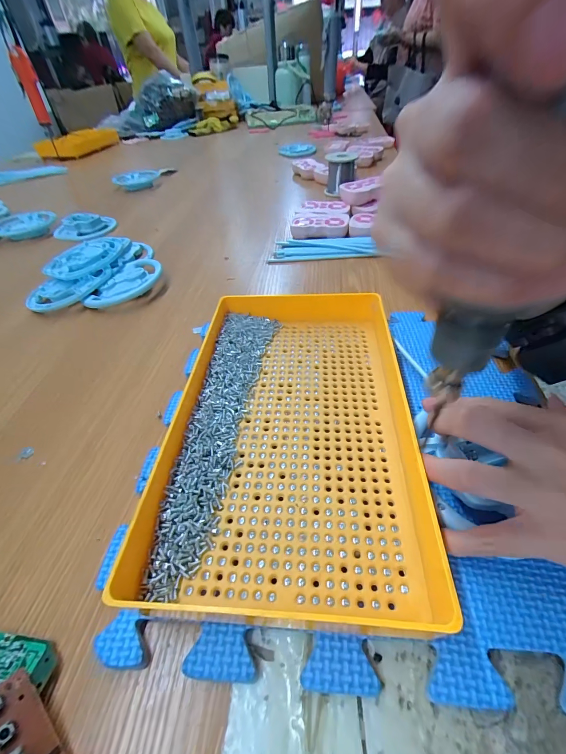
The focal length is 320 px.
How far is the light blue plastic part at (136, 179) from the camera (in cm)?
75.9
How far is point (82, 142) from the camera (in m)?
1.06
